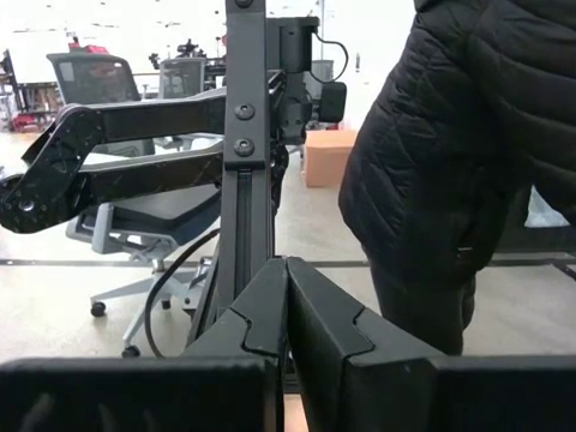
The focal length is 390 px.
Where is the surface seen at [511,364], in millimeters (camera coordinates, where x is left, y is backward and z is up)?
(-20, -37, -13)

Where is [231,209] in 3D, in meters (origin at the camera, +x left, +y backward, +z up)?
(0.026, -0.174, 0.003)

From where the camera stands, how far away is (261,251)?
0.17 m

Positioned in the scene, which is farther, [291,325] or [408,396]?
[291,325]

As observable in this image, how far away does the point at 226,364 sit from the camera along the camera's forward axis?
0.110 feet

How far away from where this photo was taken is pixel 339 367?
0.06 metres

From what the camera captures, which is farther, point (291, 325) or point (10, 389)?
point (291, 325)

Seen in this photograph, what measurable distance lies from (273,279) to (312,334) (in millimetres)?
17

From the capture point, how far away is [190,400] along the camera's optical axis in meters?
0.03

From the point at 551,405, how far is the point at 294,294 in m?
0.06

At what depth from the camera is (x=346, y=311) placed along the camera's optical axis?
73 millimetres

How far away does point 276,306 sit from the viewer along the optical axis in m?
0.07

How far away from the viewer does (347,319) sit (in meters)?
0.07

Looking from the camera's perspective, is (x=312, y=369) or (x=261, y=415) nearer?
(x=261, y=415)

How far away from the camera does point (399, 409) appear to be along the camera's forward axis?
0.144ft

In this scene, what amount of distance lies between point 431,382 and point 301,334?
0.05 metres

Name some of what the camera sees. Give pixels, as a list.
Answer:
- person (521, 144)

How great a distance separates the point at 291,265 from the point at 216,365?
6.5 centimetres
